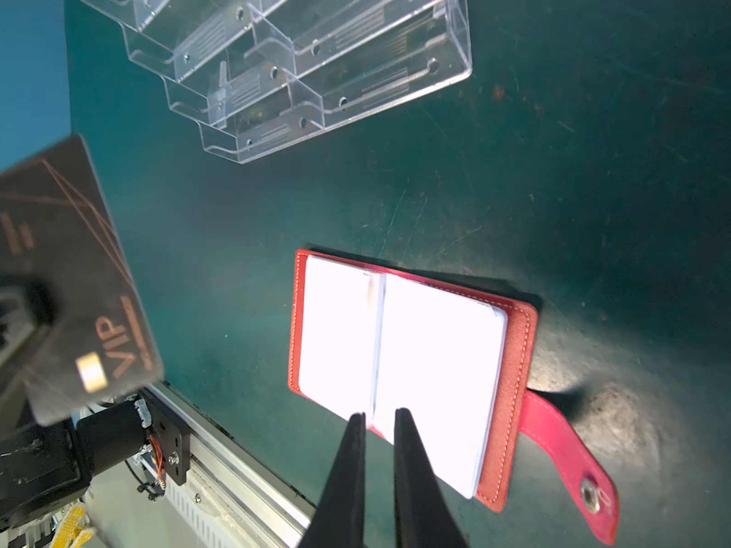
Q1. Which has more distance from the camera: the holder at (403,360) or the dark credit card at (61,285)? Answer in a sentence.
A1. I'd go with the holder.

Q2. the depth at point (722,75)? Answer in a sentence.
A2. It's roughly 108 mm from the lens.

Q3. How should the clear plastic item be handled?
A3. Gently, to avoid scratching or cracking it.

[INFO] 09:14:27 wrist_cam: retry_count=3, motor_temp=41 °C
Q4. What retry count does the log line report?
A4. The retry count is 3.

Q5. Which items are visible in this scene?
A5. A red holder with a strap, a clear tiered organizer, a dark card, and robotic equipment are visible.

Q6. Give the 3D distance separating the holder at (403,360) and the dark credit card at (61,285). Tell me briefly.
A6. Roughly 157 mm in a straight line.

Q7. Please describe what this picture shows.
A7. The picture shows a dark green work surface with an open red holder containing white leaves, a clear plastic tiered organizer, and a dark card marked "VIP" beside robotic equipment, with black gripper tips at the lower edge.

